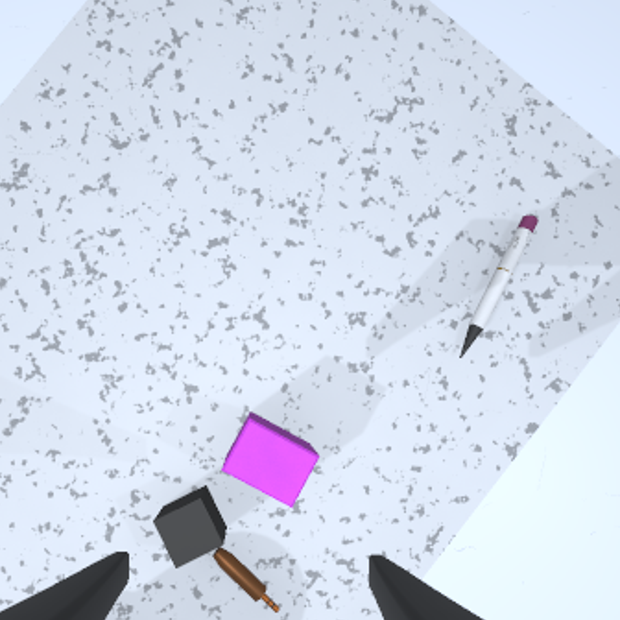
Right now, the block at pixel <270, 460> is 68 millimeters from the gripper tips.
Right now, the block at pixel <190, 526> is 85 millimeters from the gripper tips.
Right now, the pen at pixel <500, 279> is 212 millimeters from the gripper tips.
Right now, the plug at pixel <242, 576> is 107 millimeters from the gripper tips.
Right now, the point at <345, 547> is 125 millimeters from the gripper tips.
